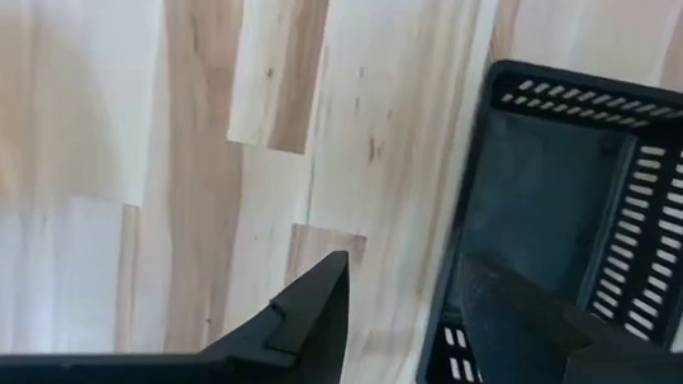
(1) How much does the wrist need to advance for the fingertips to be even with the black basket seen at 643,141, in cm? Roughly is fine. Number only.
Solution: 12
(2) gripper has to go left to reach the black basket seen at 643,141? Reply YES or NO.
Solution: NO.
